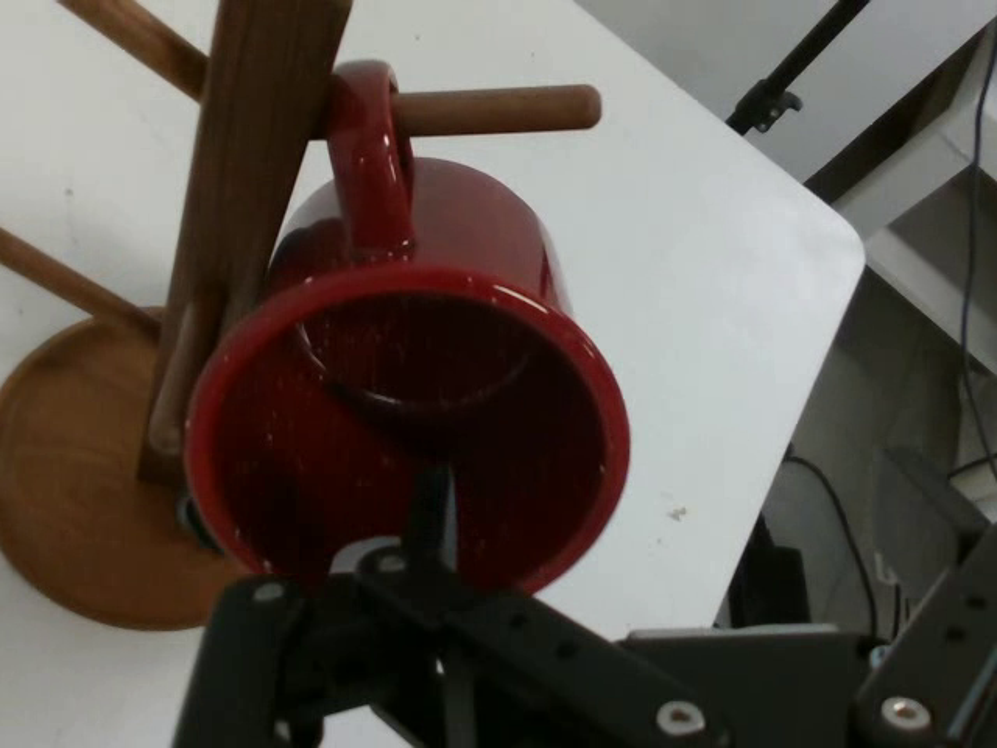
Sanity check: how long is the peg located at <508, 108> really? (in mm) Lengthwise, the peg located at <508, 108> comes in at around 43 mm.
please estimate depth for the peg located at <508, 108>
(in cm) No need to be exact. The camera sees the peg located at <508, 108> at a depth of 20 cm.
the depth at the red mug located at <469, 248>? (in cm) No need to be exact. In this image, the depth of the red mug located at <469, 248> is roughly 21 cm.
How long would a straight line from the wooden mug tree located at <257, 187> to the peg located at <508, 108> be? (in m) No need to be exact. A string stretched from the wooden mug tree located at <257, 187> to the peg located at <508, 108> would measure 0.06 m.
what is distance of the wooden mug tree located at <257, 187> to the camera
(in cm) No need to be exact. Looking through the camera, the wooden mug tree located at <257, 187> is about 22 cm away.
